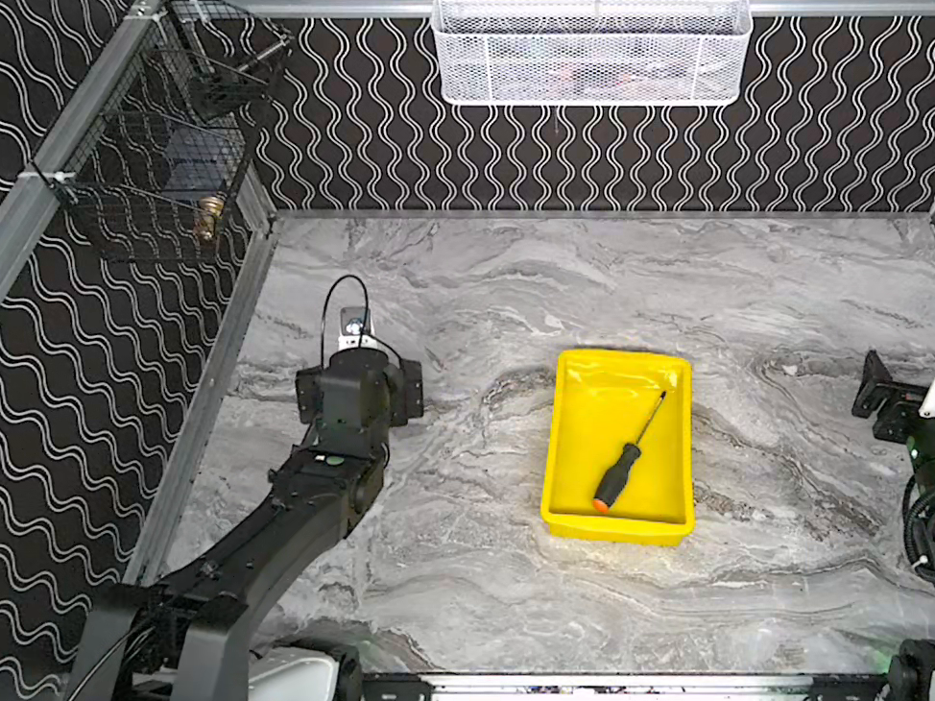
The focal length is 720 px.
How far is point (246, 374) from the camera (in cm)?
103.2
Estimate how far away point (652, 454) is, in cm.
96.0
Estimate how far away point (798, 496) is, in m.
0.920
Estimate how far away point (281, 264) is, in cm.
116.3
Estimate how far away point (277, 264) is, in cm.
116.3
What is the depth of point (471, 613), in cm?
83.2
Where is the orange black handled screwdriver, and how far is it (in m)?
(610, 487), 0.894 m
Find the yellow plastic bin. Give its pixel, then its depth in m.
(603, 401), 1.005 m
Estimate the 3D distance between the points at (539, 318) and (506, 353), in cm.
7.8
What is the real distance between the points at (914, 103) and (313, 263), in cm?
98.1
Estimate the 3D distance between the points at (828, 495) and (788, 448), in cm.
7.6
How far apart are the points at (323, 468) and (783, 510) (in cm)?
57.2
